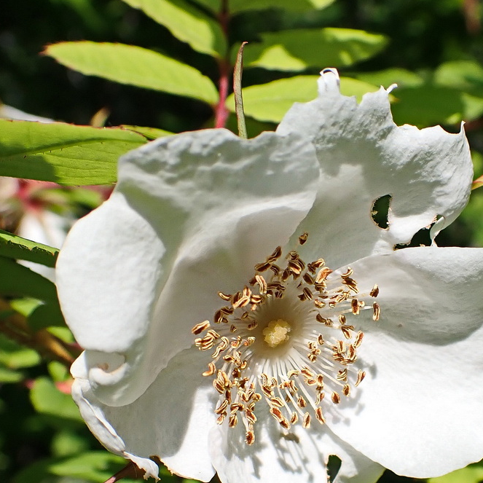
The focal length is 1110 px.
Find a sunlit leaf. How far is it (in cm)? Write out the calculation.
Position in the image: (135, 68)
Edge pixels: (47, 46), (216, 88)
Size in pixels = √((216 - 47)² + (88 - 46)²) = 174 px
Physical size ≈ 2.0 cm
Distance = focal length × physical size / size in pixels = 1110 × 2.0 / 174 = 12.8 cm
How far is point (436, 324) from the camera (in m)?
0.119
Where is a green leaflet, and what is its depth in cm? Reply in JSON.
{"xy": [17, 154], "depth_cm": 10.1}
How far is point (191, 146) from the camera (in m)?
0.097
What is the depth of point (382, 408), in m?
0.121
